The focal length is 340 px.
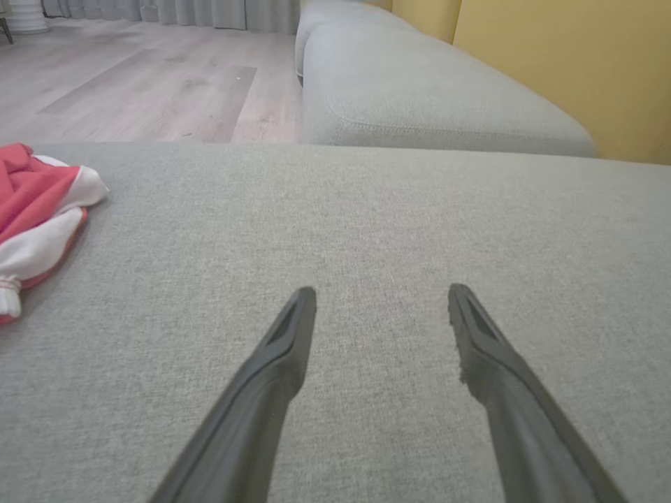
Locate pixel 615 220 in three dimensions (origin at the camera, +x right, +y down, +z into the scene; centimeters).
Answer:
(24.3, -2.8, 26.6)

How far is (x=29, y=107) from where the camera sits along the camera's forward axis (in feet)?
4.728

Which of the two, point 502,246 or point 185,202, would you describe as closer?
point 502,246

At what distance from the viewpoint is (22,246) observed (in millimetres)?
189

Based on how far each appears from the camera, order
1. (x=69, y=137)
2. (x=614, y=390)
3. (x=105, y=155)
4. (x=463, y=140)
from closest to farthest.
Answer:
1. (x=614, y=390)
2. (x=105, y=155)
3. (x=463, y=140)
4. (x=69, y=137)

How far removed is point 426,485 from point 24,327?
199 millimetres

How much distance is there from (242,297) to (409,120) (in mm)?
495

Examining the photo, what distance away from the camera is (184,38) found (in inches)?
106.54

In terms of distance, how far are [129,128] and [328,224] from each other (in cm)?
137.7

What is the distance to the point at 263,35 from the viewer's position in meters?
3.070

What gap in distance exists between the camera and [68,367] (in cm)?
16.0

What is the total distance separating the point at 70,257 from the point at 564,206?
0.364 meters

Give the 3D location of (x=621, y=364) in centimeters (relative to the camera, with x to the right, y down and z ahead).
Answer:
(15.4, 6.1, 16.1)

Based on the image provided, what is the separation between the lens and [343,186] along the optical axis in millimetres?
290

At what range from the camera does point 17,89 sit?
5.237ft

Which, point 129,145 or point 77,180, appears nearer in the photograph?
point 77,180

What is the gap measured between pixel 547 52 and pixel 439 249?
0.939m

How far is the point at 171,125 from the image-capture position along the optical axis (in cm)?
137.2

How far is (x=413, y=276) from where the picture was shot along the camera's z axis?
0.206m

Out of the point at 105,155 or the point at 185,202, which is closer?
the point at 185,202

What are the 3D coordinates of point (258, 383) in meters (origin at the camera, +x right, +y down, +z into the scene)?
(-0.016, 0.028, 0.074)

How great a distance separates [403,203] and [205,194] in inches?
5.98

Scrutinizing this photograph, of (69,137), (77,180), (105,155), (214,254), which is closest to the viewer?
(214,254)
